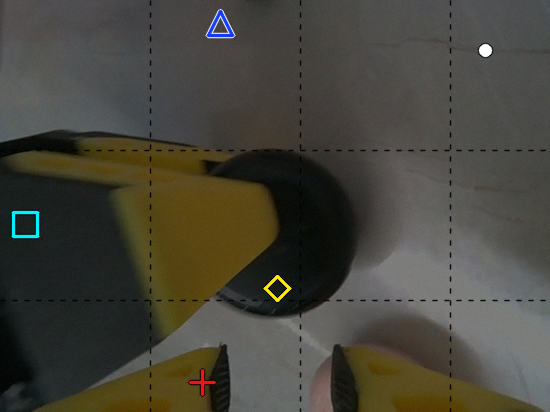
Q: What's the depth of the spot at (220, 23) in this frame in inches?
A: 5.9
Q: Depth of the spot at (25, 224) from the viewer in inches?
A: 3.6
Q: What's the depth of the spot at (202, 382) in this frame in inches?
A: 2.9
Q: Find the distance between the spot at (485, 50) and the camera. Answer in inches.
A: 3.8
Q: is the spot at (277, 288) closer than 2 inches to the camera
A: No.
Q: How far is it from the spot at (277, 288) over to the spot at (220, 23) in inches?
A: 3.6
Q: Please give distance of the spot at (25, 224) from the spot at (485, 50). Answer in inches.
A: 4.2
